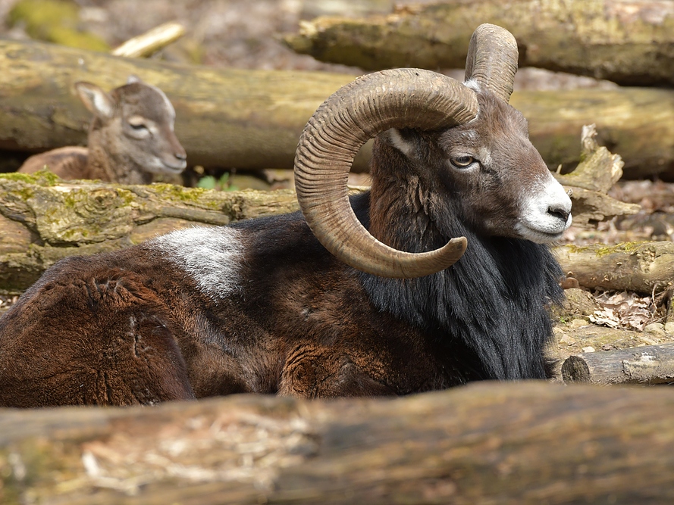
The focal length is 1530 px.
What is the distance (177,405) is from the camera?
6077mm

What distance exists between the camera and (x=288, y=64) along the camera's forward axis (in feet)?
137

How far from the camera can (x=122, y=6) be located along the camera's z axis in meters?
49.9

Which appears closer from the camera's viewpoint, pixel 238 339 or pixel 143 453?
pixel 143 453

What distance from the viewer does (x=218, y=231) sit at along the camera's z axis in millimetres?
13617

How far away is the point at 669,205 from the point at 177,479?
18688 mm

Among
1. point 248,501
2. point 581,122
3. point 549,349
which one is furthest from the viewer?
point 581,122

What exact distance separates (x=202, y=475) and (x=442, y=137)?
20.7 ft

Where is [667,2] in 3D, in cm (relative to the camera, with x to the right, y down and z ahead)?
(515, -390, 2393)

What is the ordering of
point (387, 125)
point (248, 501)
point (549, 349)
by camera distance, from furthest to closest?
1. point (549, 349)
2. point (387, 125)
3. point (248, 501)

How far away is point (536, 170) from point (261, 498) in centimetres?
629

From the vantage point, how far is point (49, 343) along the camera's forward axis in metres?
11.5

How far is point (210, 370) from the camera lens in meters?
12.3

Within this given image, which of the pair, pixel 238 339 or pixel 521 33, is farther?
pixel 521 33

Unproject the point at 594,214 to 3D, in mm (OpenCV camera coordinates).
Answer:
(3058, -451, 18260)

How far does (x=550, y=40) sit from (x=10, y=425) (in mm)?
19281

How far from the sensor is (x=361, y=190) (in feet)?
52.2

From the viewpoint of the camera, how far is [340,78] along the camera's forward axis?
24939 mm

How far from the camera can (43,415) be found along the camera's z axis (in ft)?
19.8

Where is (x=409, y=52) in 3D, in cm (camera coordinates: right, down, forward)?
(121, -334, 2556)

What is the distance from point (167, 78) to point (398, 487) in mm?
20465

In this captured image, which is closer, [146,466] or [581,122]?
[146,466]

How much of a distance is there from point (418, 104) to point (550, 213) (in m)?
1.25
